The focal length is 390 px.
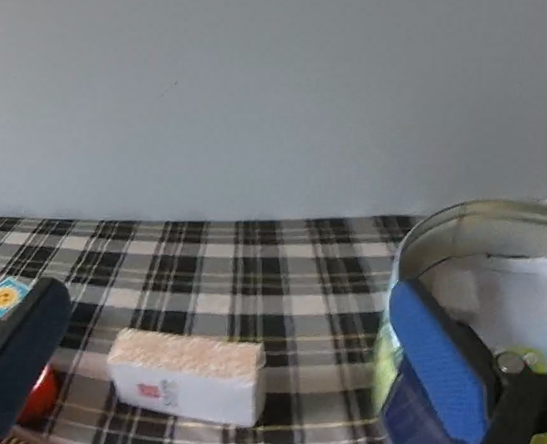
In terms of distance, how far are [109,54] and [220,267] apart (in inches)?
8.39

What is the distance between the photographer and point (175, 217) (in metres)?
0.379

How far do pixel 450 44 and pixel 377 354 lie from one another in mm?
288

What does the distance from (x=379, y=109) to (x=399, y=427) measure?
275mm

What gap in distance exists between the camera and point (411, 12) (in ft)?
0.992

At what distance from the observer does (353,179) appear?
0.378 meters

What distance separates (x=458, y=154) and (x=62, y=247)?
410 millimetres

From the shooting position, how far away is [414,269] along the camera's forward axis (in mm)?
278

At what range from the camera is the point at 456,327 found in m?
0.083

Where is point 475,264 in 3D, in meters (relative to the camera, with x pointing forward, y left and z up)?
(0.299, -0.173, -0.040)

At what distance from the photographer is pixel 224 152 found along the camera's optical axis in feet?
1.160

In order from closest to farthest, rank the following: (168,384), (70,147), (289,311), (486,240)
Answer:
(168,384)
(289,311)
(486,240)
(70,147)

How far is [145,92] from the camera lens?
0.320 m

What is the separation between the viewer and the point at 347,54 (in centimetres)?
31.9

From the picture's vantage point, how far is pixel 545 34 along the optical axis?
12.45 inches

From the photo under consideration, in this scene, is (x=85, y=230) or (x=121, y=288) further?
(x=85, y=230)

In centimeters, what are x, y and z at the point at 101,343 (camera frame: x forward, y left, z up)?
(23.3, 11.2, -8.4)

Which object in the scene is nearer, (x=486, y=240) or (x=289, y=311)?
(x=289, y=311)

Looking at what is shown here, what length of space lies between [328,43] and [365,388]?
27.4 centimetres

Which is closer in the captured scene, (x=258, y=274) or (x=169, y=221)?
(x=258, y=274)

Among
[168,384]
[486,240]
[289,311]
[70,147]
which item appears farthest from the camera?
[70,147]

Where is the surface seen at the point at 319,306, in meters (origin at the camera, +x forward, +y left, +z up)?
(0.282, -0.035, -0.063)

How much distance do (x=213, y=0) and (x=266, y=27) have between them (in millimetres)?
52
